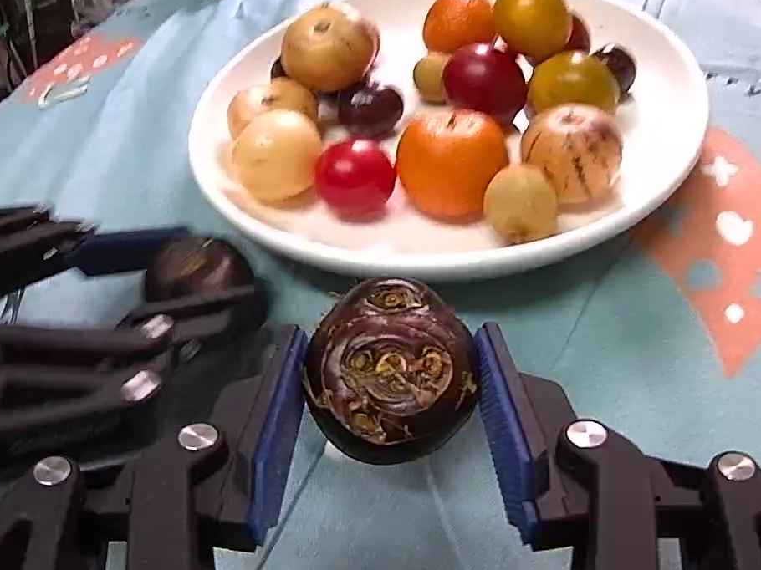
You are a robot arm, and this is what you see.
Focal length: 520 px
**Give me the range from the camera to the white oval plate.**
It's roughly 214 millimetres from the lens.

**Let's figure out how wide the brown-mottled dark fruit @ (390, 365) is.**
It's about 39 millimetres across.

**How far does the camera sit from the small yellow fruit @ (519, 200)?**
176 millimetres from the camera.

